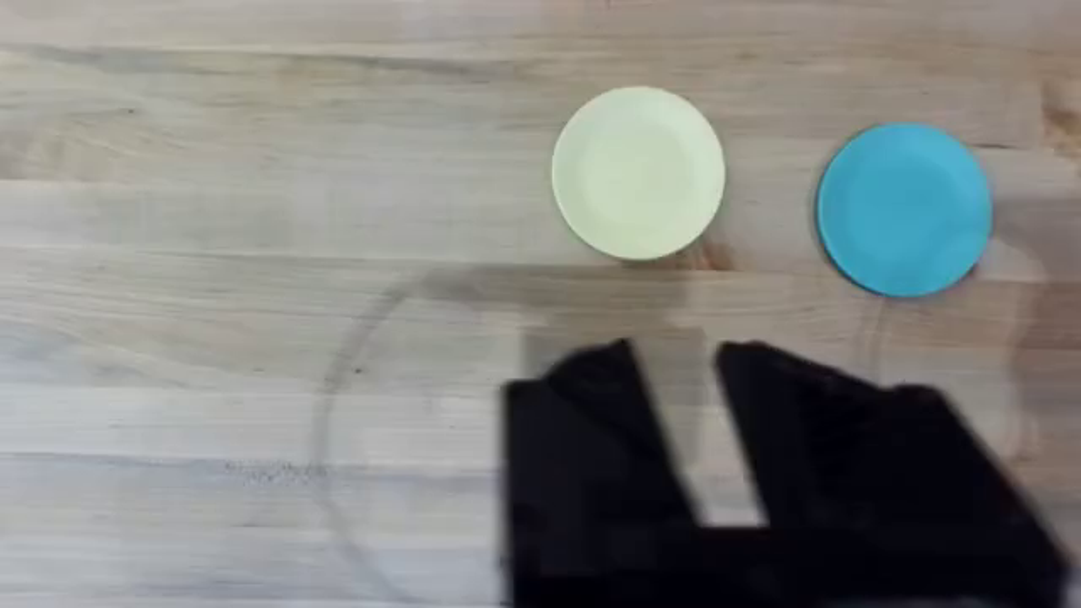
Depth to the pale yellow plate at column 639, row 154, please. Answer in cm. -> ~41.6 centimetres
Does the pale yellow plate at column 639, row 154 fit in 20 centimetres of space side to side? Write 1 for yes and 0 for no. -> 1
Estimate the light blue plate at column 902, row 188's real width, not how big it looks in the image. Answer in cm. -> ~11.4 centimetres
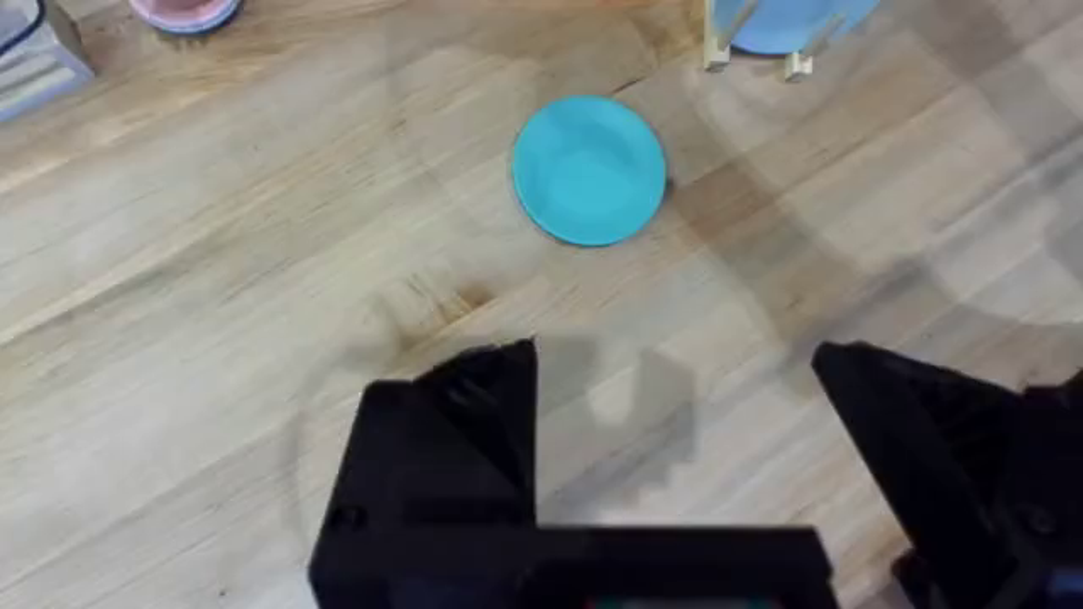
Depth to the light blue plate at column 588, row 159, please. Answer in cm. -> ~46.1 centimetres
